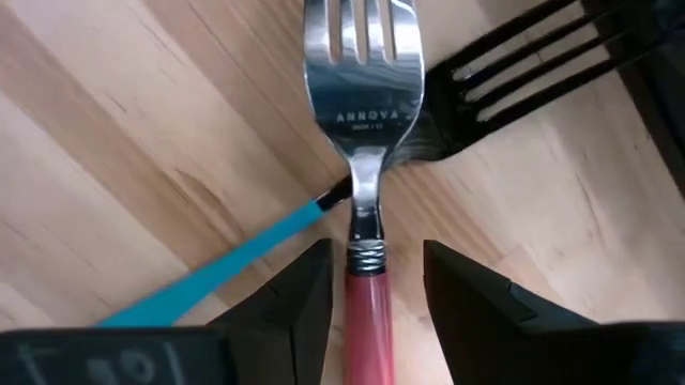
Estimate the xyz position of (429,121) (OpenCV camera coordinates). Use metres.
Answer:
(0.024, -0.021, 0.102)

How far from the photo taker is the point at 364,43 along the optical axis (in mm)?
84

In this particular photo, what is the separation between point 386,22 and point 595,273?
111mm

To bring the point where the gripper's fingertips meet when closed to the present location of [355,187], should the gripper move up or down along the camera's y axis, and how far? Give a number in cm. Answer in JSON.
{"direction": "up", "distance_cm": 2.0}

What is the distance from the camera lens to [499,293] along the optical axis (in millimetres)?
69

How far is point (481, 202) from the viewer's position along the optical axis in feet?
0.367

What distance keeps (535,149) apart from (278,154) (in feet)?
0.263

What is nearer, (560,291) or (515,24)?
(515,24)

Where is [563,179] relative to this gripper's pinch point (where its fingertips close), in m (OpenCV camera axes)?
(0.059, -0.023, 0.003)

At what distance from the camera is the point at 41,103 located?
0.094 meters

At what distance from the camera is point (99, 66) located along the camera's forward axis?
0.093 meters

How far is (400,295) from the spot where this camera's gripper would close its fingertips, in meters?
0.020

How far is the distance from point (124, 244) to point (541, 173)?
133 millimetres

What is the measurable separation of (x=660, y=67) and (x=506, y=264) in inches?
2.80

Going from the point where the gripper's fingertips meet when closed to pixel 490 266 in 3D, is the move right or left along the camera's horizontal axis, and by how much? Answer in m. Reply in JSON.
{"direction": "right", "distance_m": 0.038}

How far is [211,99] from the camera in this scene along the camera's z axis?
0.098 m

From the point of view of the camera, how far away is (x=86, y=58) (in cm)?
9.3

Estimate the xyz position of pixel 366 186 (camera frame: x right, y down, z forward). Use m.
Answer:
(0.005, -0.002, 0.093)

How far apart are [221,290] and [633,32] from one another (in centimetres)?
14.2

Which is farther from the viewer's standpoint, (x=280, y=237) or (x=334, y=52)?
(x=280, y=237)

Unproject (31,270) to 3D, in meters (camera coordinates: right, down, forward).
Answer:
(-0.097, 0.024, 0.105)

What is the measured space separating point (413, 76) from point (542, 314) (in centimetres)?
5.8

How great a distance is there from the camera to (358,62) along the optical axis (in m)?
0.084

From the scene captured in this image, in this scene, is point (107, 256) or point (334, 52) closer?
point (334, 52)

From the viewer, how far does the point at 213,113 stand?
9.9cm
